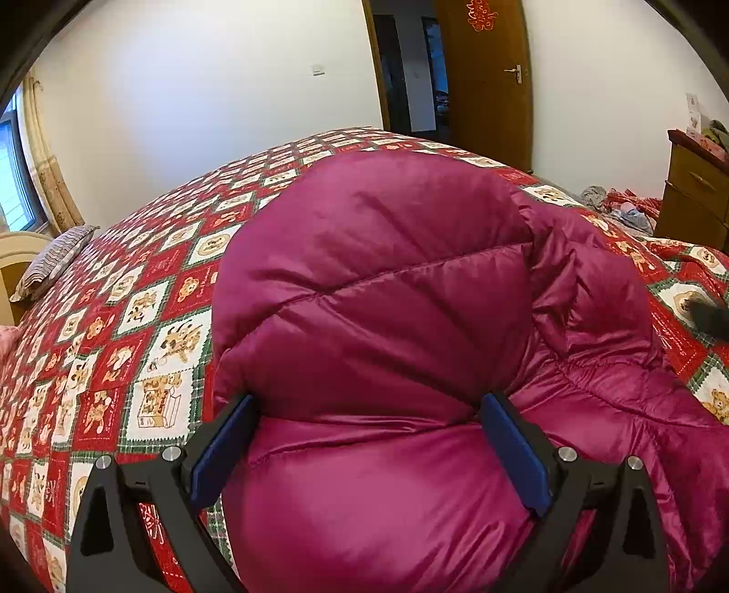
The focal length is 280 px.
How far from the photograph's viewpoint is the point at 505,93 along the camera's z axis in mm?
1495

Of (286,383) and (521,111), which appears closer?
(286,383)

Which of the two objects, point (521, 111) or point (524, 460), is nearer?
point (524, 460)

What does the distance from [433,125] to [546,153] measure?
7.951 ft

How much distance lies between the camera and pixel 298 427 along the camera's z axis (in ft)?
0.353

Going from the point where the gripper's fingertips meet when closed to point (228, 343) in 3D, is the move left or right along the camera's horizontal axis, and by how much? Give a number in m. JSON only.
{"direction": "left", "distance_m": 0.059}

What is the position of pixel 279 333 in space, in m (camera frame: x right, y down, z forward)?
(-0.033, 0.007, 0.101)

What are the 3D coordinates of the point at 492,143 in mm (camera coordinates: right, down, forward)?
(1111, -1527, 1988)

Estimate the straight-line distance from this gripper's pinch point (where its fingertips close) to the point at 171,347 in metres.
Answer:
0.168

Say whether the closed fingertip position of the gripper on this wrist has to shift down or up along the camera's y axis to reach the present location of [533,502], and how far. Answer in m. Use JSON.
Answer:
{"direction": "down", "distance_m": 0.021}

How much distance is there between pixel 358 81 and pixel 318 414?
7.742 feet

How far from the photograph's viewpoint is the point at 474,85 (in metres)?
1.719

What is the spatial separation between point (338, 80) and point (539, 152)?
1650 millimetres

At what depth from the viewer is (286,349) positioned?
0.101 m

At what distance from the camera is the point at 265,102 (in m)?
1.478

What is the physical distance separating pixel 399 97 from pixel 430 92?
0.567 m

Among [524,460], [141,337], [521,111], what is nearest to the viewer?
[524,460]

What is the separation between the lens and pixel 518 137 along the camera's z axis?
1.690m

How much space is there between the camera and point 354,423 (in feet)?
0.349

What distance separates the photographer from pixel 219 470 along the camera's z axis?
73 millimetres

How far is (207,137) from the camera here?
1.452 meters

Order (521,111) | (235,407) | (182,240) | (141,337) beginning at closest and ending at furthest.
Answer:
(235,407) < (141,337) < (182,240) < (521,111)

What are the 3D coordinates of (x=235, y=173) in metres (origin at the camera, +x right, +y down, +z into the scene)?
(-0.418, -0.447, 0.739)

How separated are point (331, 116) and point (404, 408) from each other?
7.371ft

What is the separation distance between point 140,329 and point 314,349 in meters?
0.234

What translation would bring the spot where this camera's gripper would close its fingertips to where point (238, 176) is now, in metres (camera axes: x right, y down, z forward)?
(-0.370, -0.429, 0.542)
